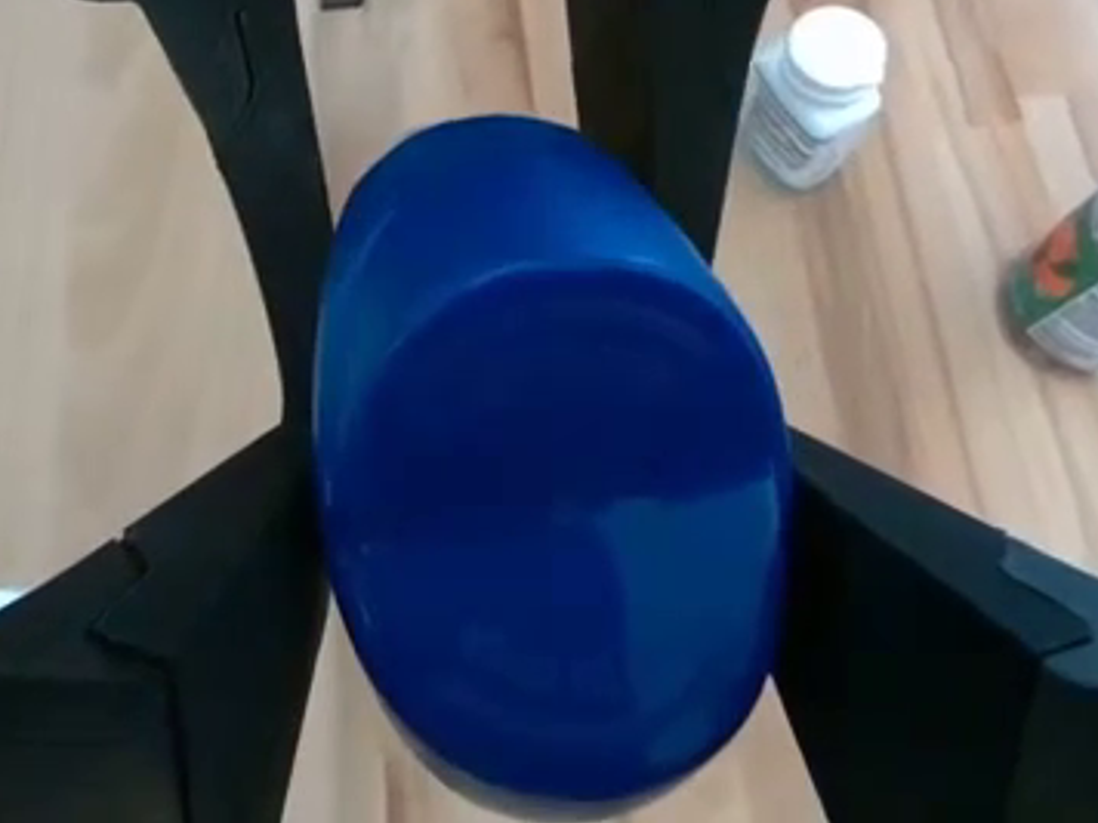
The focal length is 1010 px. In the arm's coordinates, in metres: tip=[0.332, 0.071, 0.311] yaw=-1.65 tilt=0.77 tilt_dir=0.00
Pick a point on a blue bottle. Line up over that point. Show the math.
Blue bottle: pixel (553, 436)
Where the gripper would land: (543, 447)
Error right in the image ≈ 0.001 m
Error up in the image ≈ -0.007 m
Image right, in the arm's axes = (cos(yaw), sin(yaw)) = (cos(-1.65), sin(-1.65)) = (-0.079, -0.997)
Image up, in the arm's axes = (-sin(yaw), cos(yaw)) = (0.997, -0.079)
Move = error right × image right + error up × image up = 0.001 × (-0.079, -0.997) + (-0.007) × (0.997, -0.079) = (-0.007, 0.000) m
Goal = tip + move = (0.332, 0.071) + (-0.007, 0.000) = (0.325, 0.071) m
Length of the move = √((-0.007)² + 0.000²) = 0.007 m
Lined up already (within 0.02 m)? 0.007 < 0.02, so yes
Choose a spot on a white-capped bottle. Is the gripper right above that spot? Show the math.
White-capped bottle: pixel (818, 66)
Where the gripper would land: (543, 447)
Error right in the image ≈ 0.121 m
Error up in the image ≈ 0.211 m
Image right, in the arm's axes = (cos(yaw), sin(yaw)) = (cos(-1.65), sin(-1.65)) = (-0.079, -0.997)
Image up, in the arm's axes = (-sin(yaw), cos(yaw)) = (0.997, -0.079)
Move = error right × image right + error up × image up = 0.121 × (-0.079, -0.997) + 0.211 × (0.997, -0.079) = (0.201, -0.137) m
Goal = tip + move = (0.332, 0.071) + (0.201, -0.137) = (0.533, -0.066) m
Length of the move = √(0.201² + (-0.137)²) = 0.243 m
Lined up (within 0.02 m)? 0.243 ≥ 0.02, so no
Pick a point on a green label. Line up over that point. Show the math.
Green label: pixel (1065, 266)
Where the gripper would land: (543, 447)
Error right in the image ≈ 0.212 m
Error up in the image ≈ 0.132 m
Image right, in the arm's axes = (cos(yaw), sin(yaw)) = (cos(-1.65), sin(-1.65)) = (-0.079, -0.997)
Image up, in the arm's axes = (-sin(yaw), cos(yaw)) = (0.997, -0.079)
Move = error right × image right + error up × image up = 0.212 × (-0.079, -0.997) + 0.132 × (0.997, -0.079) = (0.115, -0.222) m
Goal = tip + move = (0.332, 0.071) + (0.115, -0.222) = (0.447, -0.151) m
Length of the move = √(0.115² + (-0.222)²) = 0.250 m
Lined up already (within 0.02 m)? 0.250 ≥ 0.02, so no
